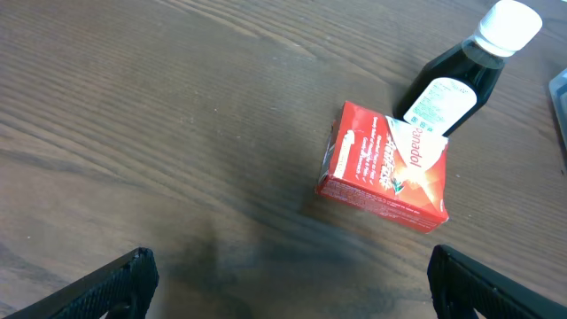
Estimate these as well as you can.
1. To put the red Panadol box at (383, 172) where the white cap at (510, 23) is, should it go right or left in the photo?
Right
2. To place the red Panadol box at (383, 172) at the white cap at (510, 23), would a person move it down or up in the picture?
Up
